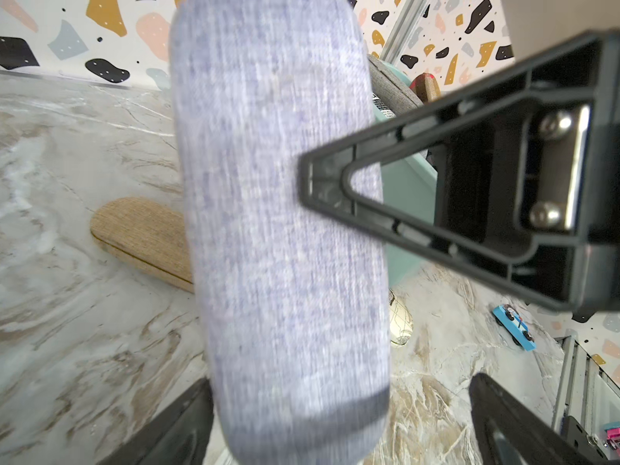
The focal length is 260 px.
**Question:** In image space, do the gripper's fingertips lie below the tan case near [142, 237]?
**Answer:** yes

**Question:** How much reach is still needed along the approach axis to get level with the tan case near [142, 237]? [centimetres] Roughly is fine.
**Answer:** about 15 cm

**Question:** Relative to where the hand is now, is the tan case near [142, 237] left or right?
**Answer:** left

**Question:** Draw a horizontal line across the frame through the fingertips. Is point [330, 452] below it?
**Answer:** yes

